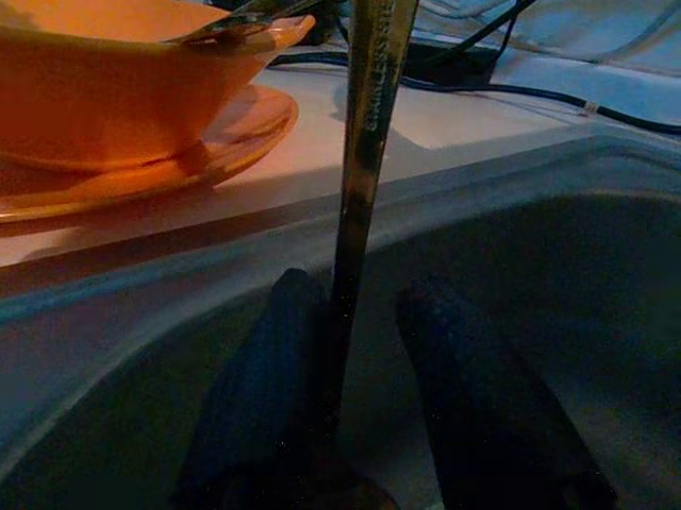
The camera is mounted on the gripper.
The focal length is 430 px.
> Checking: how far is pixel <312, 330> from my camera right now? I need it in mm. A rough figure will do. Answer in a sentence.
Pixel <312, 330> sits about 76mm away.
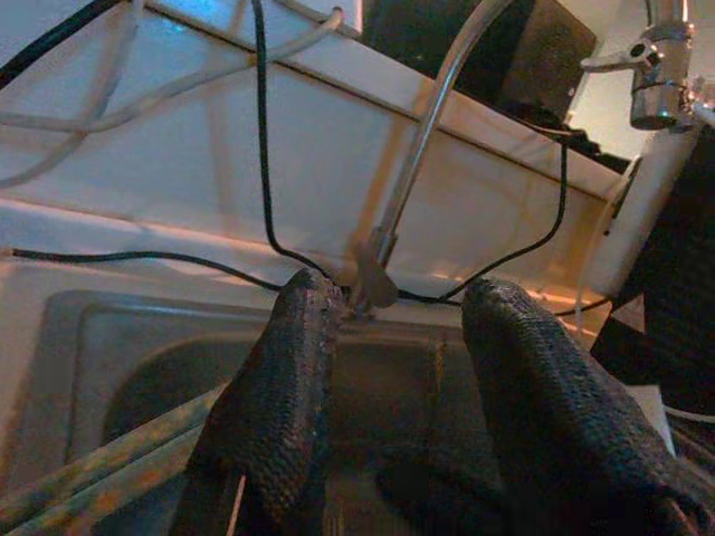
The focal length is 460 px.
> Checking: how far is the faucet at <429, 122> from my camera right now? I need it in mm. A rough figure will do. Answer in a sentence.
The faucet at <429, 122> sits about 393mm away.
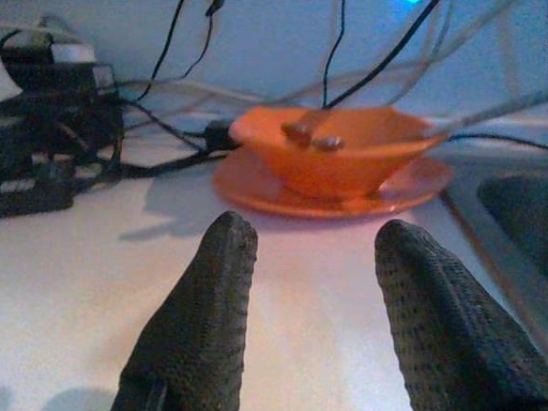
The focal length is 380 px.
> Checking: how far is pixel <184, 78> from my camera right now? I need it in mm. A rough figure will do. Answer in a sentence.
Pixel <184, 78> sits about 542mm away.
